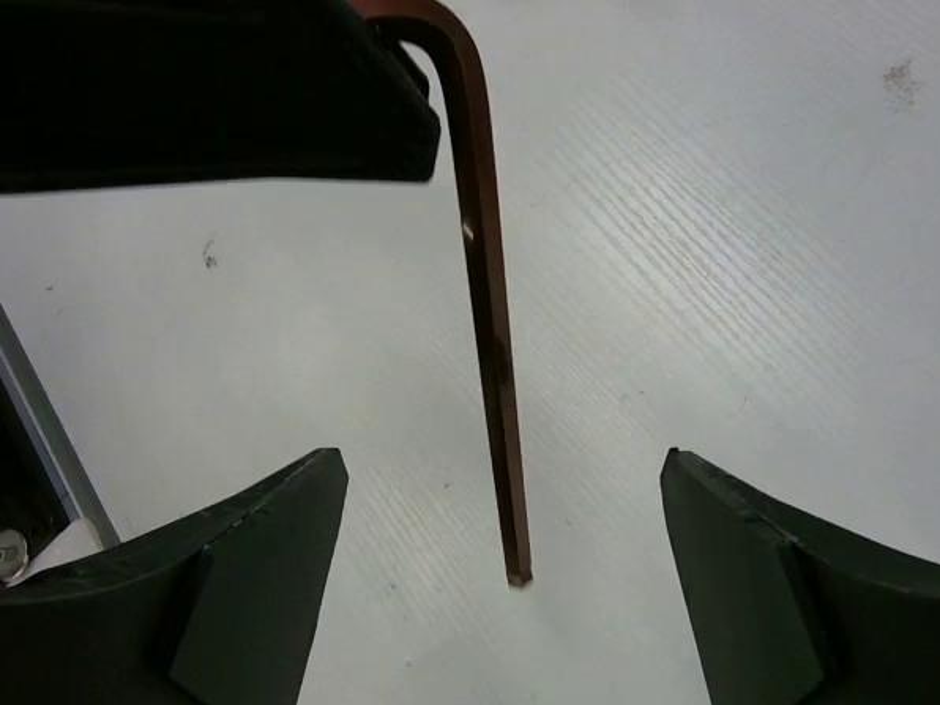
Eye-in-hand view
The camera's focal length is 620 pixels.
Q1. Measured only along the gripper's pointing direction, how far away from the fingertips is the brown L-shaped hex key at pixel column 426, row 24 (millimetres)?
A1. About 27 mm.

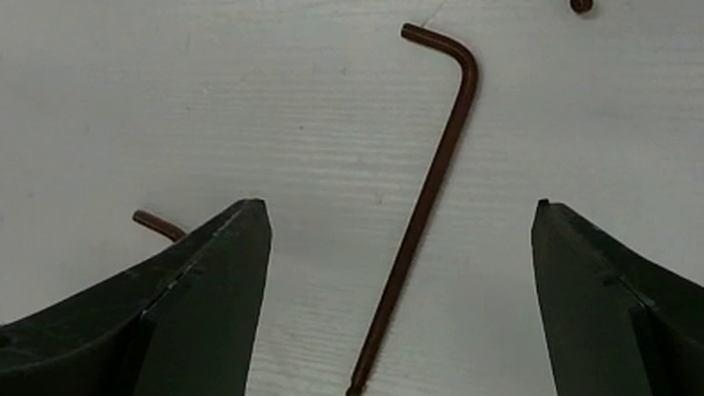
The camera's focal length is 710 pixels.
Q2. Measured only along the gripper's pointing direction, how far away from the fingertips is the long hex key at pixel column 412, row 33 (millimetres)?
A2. About 113 mm.

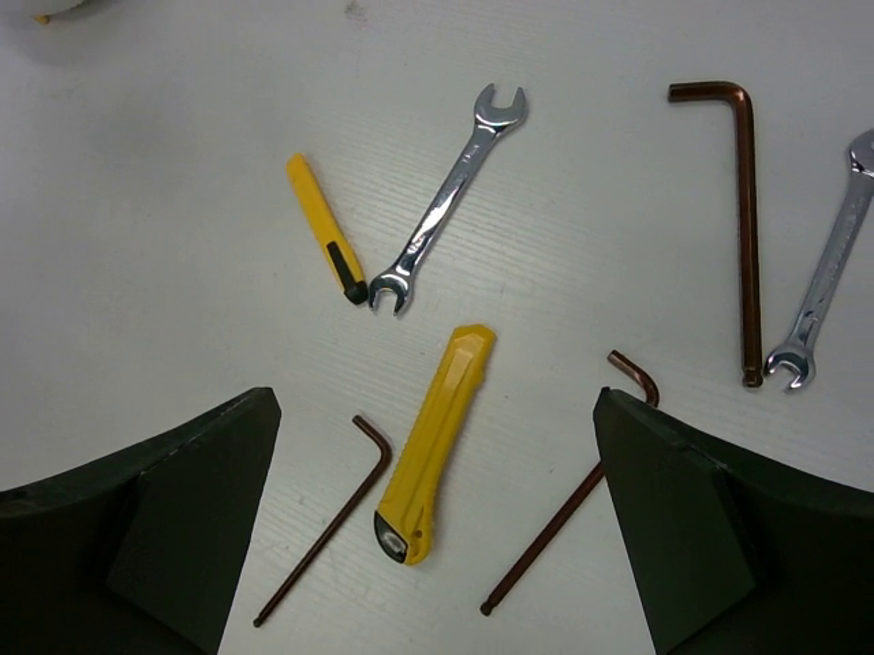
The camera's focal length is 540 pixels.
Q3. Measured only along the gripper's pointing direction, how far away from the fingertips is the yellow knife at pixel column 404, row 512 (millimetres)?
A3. About 24 mm.

